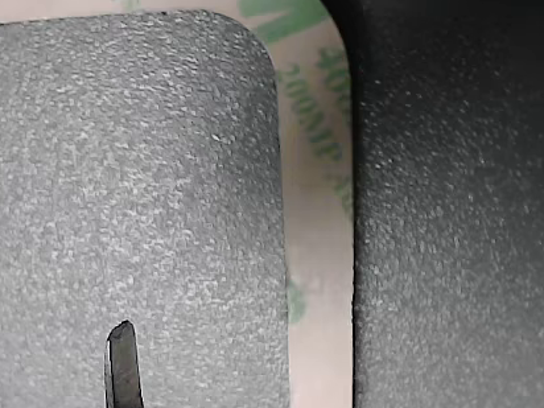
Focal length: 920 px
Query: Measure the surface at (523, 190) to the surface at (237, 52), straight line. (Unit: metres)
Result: 0.051m
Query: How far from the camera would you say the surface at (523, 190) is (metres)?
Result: 0.145m
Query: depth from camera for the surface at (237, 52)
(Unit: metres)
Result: 0.140m
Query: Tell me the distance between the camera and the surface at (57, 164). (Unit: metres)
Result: 0.151m
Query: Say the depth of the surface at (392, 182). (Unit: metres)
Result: 0.147m
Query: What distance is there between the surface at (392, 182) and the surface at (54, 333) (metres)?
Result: 0.069m
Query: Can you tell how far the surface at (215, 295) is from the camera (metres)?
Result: 0.159m
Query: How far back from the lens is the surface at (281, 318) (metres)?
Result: 0.160m
